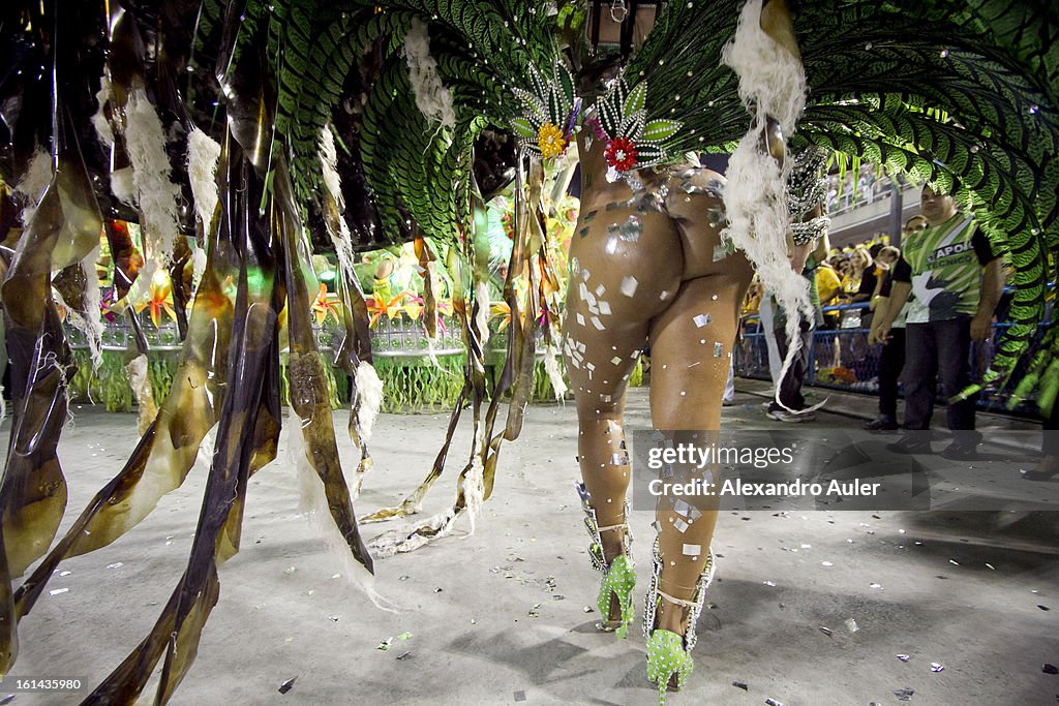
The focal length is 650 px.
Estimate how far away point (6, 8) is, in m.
1.371
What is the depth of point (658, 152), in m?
1.729
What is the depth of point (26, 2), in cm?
138.1
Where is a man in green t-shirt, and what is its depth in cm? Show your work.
Position in the image: (942, 317)
Endpoints: (942, 453), (951, 196)
Size in the image = √((951 − 942)² + (453 − 196)²) = 257 px
Physical size ≈ 165.0 cm
Depth = focal length × physical size / size in the image = 650 × 165.0 / 257 = 417.3 cm
